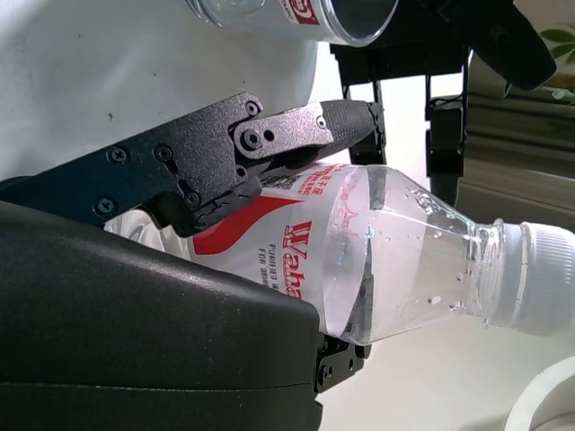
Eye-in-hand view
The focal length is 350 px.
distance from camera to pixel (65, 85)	136 mm
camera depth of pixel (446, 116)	229 mm
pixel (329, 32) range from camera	132 mm
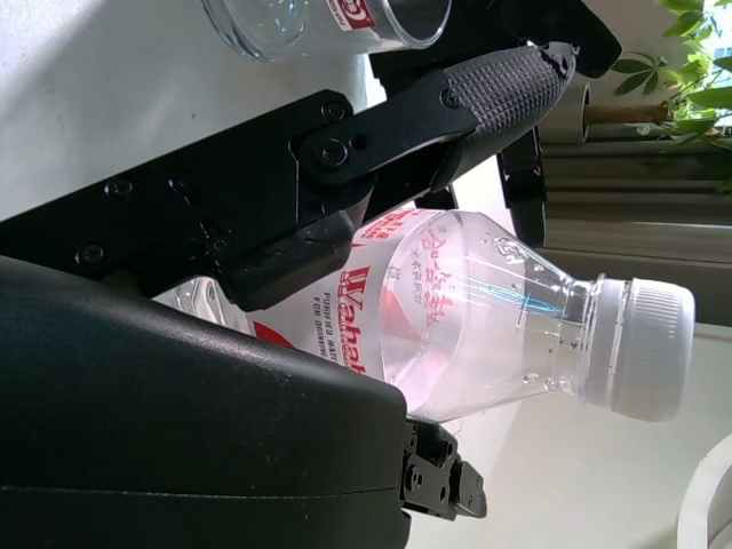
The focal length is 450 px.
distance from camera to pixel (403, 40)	157 mm
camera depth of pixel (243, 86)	203 mm
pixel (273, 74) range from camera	218 mm
